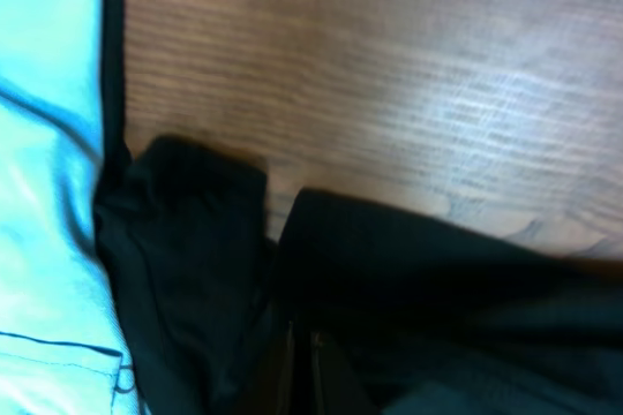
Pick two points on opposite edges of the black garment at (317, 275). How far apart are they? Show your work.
Physical span ~ 20.9 cm
Opposite edges: (110, 275), (580, 275)
Span in pixels = 580 - 110 = 470 px
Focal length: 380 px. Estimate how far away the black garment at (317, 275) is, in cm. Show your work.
Distance = focal length * physical span / span in pixels = 380 * 20.9 / 470 = 16.9 cm
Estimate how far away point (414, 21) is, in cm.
15.0
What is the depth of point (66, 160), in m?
0.155
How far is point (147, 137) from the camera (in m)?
0.179
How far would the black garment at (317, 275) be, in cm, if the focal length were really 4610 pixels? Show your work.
Distance = focal length * physical span / span in pixels = 4610 * 20.9 / 470 = 205.0 cm
